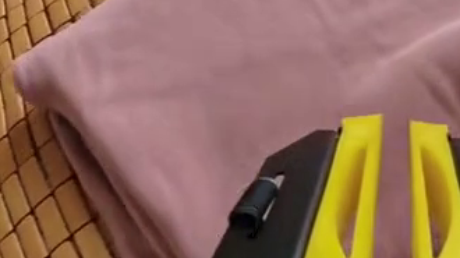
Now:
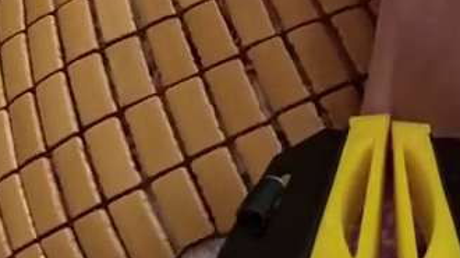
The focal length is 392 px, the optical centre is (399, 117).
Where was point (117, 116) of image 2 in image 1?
out of view
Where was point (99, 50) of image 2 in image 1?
out of view
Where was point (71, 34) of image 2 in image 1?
out of view
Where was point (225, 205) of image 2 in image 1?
out of view
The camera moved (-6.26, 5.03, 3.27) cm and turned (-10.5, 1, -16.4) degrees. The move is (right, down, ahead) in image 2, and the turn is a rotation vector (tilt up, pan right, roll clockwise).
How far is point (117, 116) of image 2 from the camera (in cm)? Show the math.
In image 1: out of view, so can't triangulate
Estimated depth ≈ 17.5 cm
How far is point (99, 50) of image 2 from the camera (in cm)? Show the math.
In image 1: out of view, so can't triangulate
Estimated depth ≈ 18.0 cm
